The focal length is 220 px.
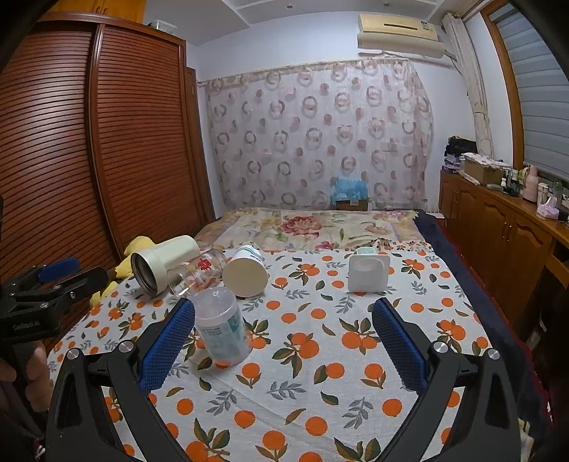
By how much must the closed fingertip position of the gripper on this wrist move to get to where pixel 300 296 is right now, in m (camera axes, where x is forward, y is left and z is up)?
(0.204, -0.025, -0.052)

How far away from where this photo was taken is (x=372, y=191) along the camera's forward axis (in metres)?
2.004

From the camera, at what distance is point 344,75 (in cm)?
159.9

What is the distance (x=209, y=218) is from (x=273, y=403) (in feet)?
4.902

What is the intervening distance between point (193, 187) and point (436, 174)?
221.2 centimetres

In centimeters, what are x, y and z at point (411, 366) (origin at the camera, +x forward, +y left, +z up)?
(6.2, -4.8, -4.8)

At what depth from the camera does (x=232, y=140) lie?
212.8 centimetres

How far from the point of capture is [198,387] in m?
0.193

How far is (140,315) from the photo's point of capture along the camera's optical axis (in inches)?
12.07

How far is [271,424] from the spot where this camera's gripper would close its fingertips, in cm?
14.2

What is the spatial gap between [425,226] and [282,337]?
121.6 cm

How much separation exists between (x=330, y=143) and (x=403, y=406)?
2135mm

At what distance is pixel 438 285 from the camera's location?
0.297 metres

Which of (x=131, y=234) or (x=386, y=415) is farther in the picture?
(x=131, y=234)

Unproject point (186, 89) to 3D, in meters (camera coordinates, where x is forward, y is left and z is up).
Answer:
(1.105, 0.651, 1.008)

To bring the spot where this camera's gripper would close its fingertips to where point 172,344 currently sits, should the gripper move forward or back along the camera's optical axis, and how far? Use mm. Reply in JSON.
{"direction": "back", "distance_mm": 48}

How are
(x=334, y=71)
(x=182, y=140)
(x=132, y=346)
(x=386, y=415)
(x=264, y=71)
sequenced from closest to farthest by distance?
(x=132, y=346)
(x=386, y=415)
(x=182, y=140)
(x=334, y=71)
(x=264, y=71)

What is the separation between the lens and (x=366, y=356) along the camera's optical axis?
215 millimetres

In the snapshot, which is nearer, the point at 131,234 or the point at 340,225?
the point at 131,234

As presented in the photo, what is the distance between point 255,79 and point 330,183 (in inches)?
53.30

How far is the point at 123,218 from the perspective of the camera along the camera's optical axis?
813 millimetres

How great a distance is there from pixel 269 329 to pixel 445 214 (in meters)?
2.210

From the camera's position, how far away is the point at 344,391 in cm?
17.9

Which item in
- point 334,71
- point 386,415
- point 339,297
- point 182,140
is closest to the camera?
point 386,415

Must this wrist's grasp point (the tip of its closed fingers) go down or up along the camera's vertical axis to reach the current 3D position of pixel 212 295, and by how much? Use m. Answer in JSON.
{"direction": "down", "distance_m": 0.025}

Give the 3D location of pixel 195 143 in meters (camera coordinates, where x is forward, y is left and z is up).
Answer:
(1.324, 0.608, 0.664)

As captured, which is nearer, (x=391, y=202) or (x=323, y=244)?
(x=323, y=244)
